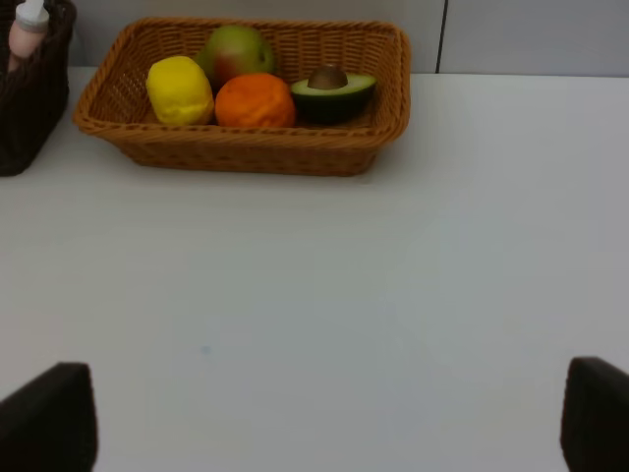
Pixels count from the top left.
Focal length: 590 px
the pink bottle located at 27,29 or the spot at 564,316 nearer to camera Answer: The spot at 564,316.
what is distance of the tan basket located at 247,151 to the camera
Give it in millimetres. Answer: That's 530 mm.
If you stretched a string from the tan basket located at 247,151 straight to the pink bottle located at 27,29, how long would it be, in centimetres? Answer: I'd say 23.7 cm.
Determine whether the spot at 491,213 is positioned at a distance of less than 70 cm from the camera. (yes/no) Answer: yes
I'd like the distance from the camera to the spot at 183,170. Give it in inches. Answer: Roughly 22.7 in from the viewpoint.
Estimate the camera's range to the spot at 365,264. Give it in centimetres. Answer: Somewhere near 49.0 cm.
